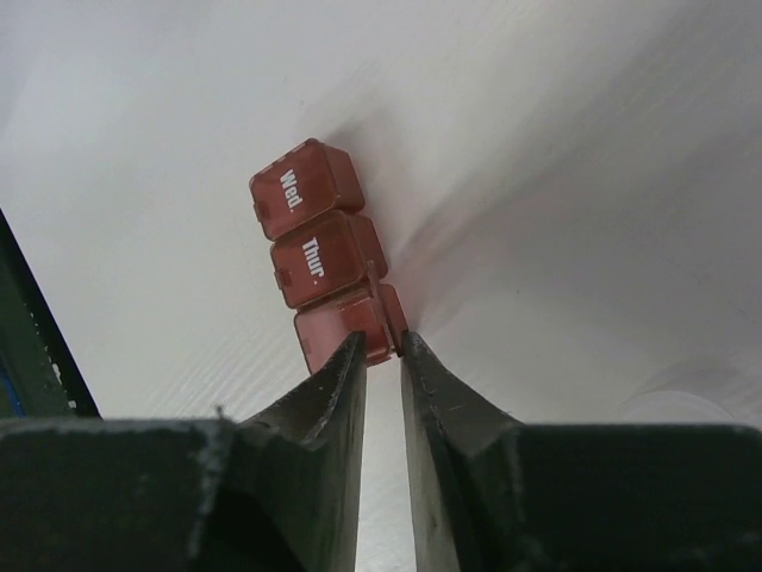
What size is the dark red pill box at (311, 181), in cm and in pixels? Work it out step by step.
True span: about 4.1 cm
Opposite edges: (253, 202), (352, 168)
Apparent span = sqrt((352 - 253)^2 + (202 - 168)^2) = 105 px
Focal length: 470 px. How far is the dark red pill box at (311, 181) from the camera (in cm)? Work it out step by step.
Depth = focal length * true span / apparent span = 470 * 4.1 / 105 = 18.4 cm
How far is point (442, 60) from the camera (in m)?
0.17
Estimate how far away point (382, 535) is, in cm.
19.2
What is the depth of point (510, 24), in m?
0.16
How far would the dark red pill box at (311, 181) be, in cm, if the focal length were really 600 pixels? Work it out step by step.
Depth = focal length * true span / apparent span = 600 * 4.1 / 105 = 23.4 cm
